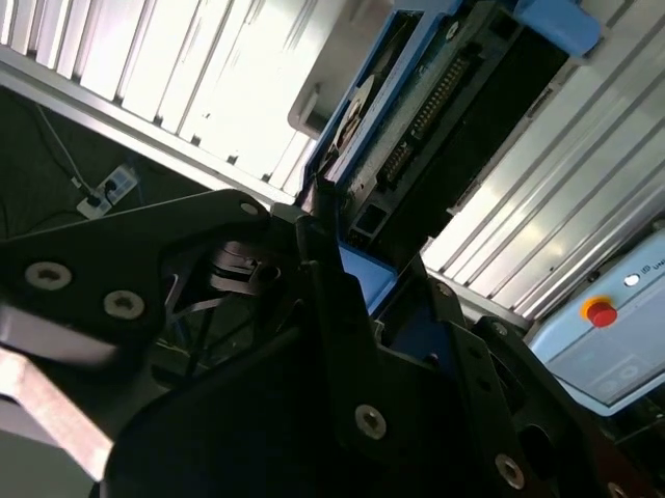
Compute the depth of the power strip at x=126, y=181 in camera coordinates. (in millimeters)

1282 mm.

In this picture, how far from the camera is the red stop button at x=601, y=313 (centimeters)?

46.7 cm.

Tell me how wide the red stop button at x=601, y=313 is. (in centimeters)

3.1 cm.

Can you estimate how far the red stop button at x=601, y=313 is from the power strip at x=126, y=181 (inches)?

50.6 in.

